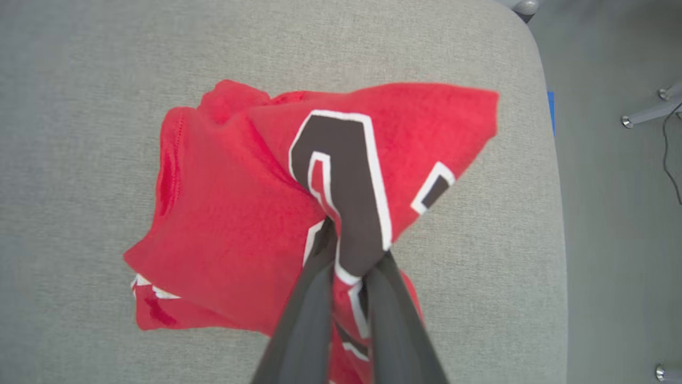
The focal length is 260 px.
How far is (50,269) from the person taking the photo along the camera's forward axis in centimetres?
19.2

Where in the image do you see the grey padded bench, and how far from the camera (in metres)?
(79,80), 0.220 metres

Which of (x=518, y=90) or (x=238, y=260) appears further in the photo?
(x=518, y=90)

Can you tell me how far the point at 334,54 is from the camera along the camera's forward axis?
0.25 meters

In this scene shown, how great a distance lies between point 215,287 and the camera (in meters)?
0.15

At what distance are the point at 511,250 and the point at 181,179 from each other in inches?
11.05

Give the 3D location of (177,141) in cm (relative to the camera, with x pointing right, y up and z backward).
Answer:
(-12.3, 3.7, -19.7)

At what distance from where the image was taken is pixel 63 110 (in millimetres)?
213

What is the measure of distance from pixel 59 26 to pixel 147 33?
0.09m

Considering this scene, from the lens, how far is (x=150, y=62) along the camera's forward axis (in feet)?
0.76

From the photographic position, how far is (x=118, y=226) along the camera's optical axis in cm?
20.1

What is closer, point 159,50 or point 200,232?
point 200,232

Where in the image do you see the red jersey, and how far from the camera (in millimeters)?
[229, 213], 153 millimeters

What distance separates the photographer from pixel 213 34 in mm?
245

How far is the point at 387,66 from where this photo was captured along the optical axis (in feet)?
0.85

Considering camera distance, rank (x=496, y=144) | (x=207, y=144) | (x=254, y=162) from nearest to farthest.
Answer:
1. (x=254, y=162)
2. (x=207, y=144)
3. (x=496, y=144)

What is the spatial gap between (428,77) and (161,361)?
339 millimetres

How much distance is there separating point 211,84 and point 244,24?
2.90 inches

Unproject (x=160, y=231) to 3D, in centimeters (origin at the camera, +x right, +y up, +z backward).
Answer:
(-12.4, -2.9, -17.9)
